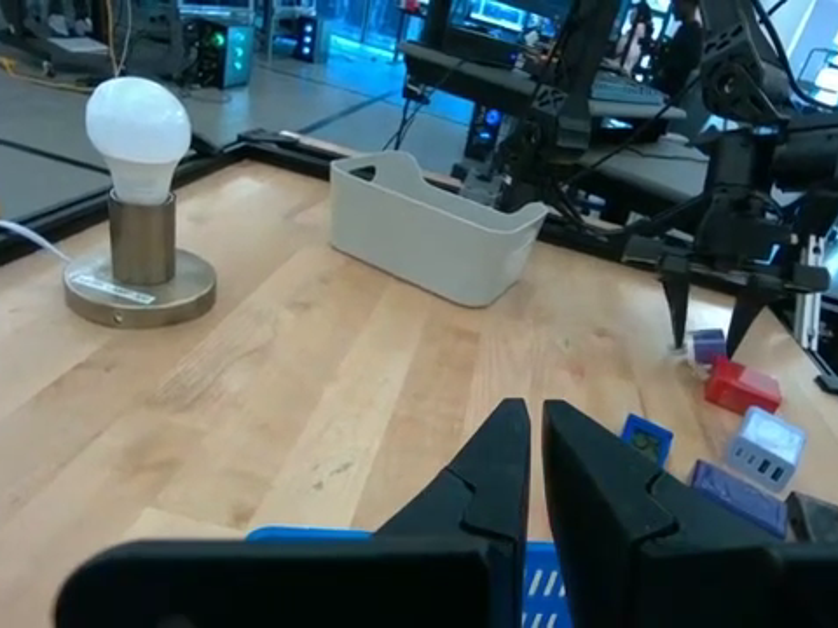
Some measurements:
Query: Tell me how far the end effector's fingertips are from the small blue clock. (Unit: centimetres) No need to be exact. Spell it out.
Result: Thirty-two centimetres
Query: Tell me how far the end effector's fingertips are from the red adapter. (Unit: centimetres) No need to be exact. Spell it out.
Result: Forty-four centimetres
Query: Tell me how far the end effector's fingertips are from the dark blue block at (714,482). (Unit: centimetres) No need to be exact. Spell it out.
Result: Thirty-one centimetres
